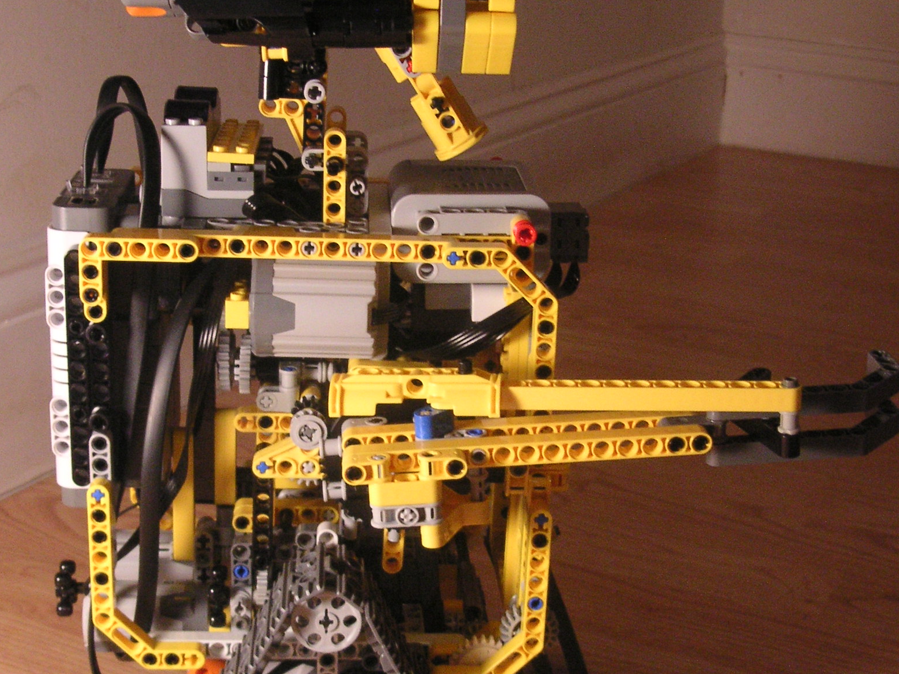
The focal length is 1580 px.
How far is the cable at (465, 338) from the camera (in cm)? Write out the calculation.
Endpoints: (415, 358), (528, 302)
Actual size ≈ 4.6 cm
Size in the image = √((528 - 415)² + (358 - 302)²) = 126 px
Distance = focal length · actual size / size in the image = 1580 · 4.6 / 126 = 57.7 cm
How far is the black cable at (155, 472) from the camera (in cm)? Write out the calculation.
Endpoints: (191, 281), (134, 620)
Actual size ≈ 12.5 cm
Size in the image = √((191 - 134)² + (620 - 281)²) = 344 px
Distance = focal length · actual size / size in the image = 1580 · 12.5 / 344 = 57.4 cm
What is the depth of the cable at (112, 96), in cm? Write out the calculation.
Endpoints: (106, 78), (103, 168)
Actual size ≈ 3.4 cm
Size in the image = √((106 - 103)² + (168 - 78)²) = 90 px
Distance = focal length · actual size / size in the image = 1580 · 3.4 / 90 = 59.7 cm
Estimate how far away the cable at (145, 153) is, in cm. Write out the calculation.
Endpoints: (141, 105), (141, 227)
Actual size ≈ 4.3 cm
Size in the image = 227 - 105 = 122 px
Distance = focal length · actual size / size in the image = 1580 · 4.3 / 122 = 55.7 cm
